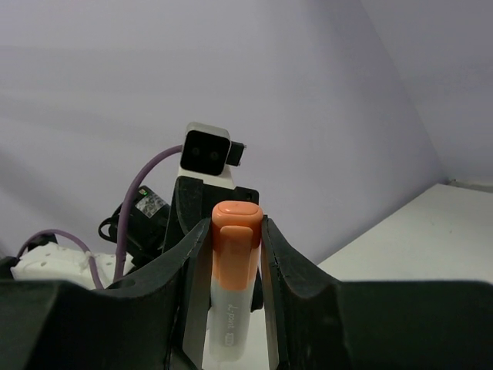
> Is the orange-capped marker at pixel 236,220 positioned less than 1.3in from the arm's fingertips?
Yes
